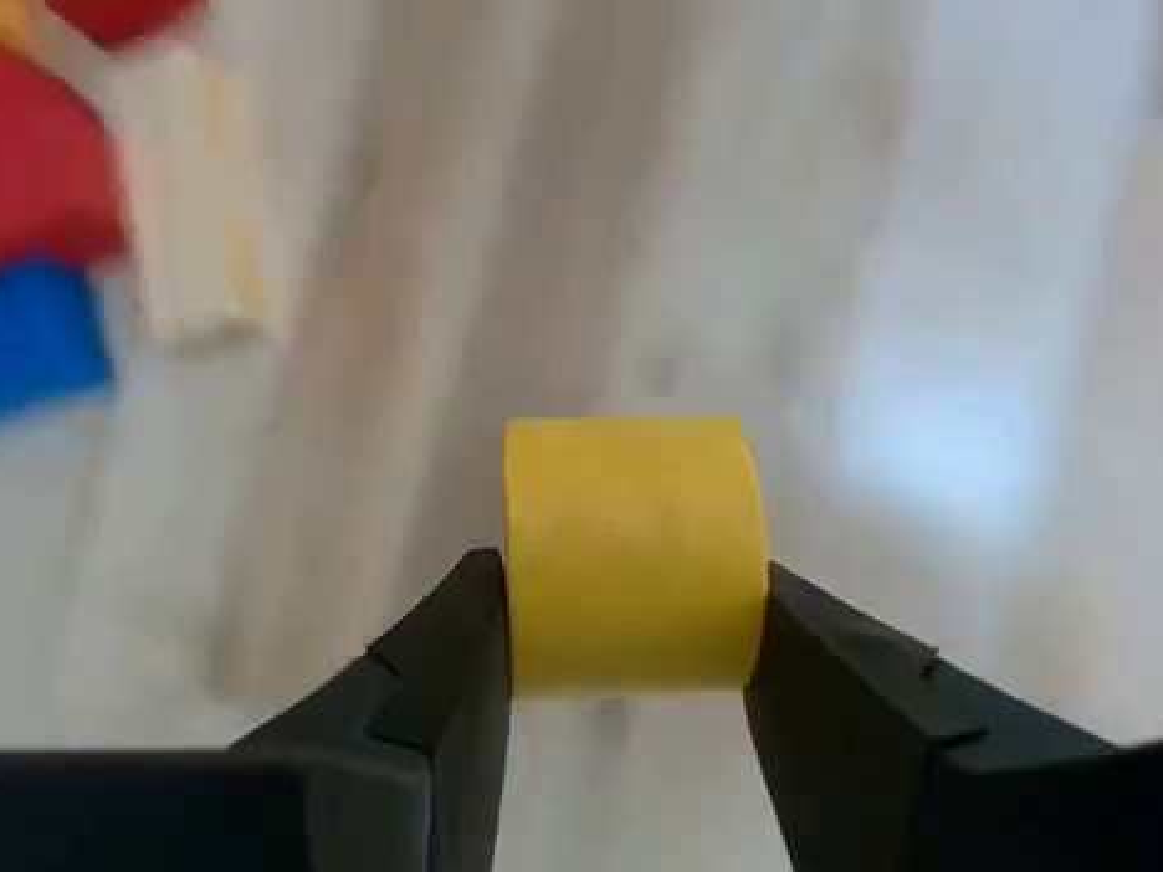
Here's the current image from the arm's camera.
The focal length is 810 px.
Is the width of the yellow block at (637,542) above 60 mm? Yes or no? no
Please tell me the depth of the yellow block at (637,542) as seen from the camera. 90 mm
